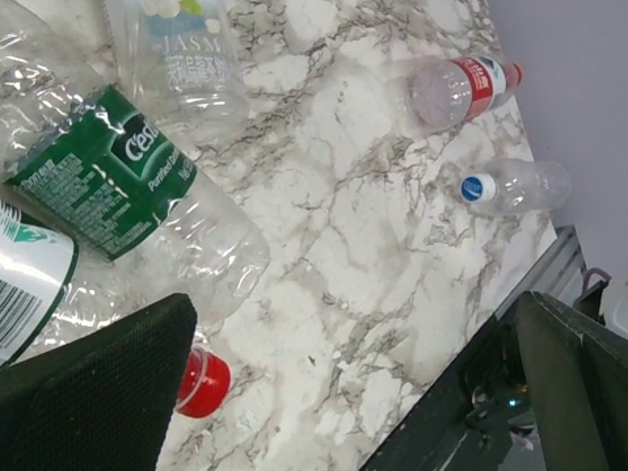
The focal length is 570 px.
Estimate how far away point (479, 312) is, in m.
0.602
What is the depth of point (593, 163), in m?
0.804
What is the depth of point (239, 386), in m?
0.346
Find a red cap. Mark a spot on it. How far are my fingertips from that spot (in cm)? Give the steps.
Where the fingertips would meet: pixel (353, 303), depth ~ 14.9 cm
Red cap: pixel (203, 386), depth ~ 27.5 cm
Forward = object depth - fingertip depth = 27.5 - 14.9 = 12.6 cm
Right of the fingertips ~ -7.9 cm
Down from the fingertips ~ 5.6 cm
Straight-line distance = sqrt(forward**2 + right**2 + down**2) = sqrt(12.6**2 + (-7.9)**2 + 5.6**2) = 15.9 cm
